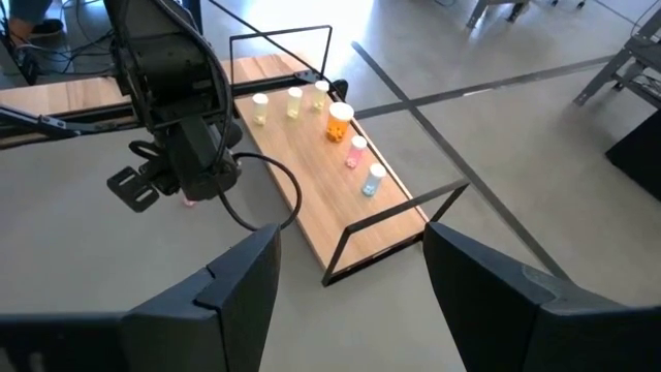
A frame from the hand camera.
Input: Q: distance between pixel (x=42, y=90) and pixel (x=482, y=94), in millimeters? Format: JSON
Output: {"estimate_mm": 2538}
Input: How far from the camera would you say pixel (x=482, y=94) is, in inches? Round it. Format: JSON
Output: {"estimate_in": 97}
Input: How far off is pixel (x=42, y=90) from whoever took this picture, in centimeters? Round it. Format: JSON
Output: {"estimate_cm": 66}
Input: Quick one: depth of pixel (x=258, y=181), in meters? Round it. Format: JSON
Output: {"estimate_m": 0.62}
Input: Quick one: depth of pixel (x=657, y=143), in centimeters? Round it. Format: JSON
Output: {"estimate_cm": 195}
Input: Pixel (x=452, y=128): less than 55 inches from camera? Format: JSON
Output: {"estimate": false}
